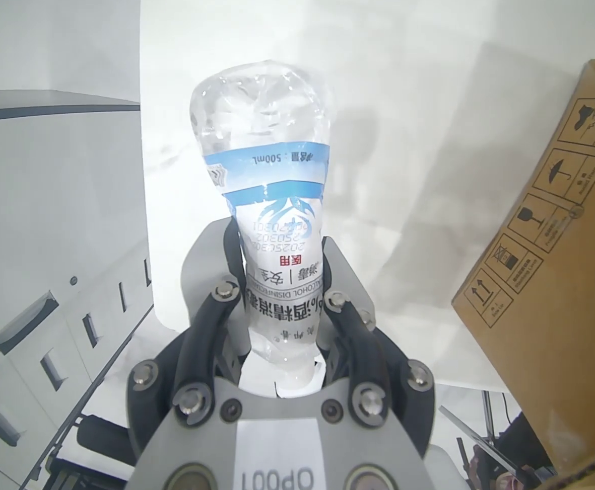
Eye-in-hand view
Is the point at [242, 27] more distant from the camera than 290 millimetres?
a: Yes
b: No
b: No
How far does the camera sit from the point at [272, 164]?
a: 87 millimetres
b: 189 millimetres
c: 128 millimetres
a: 87 millimetres
distance from camera to the grey cabinet located at [57, 231]?
a: 1690 millimetres
b: 430 millimetres
c: 3350 millimetres
d: 852 millimetres
b: 430 millimetres
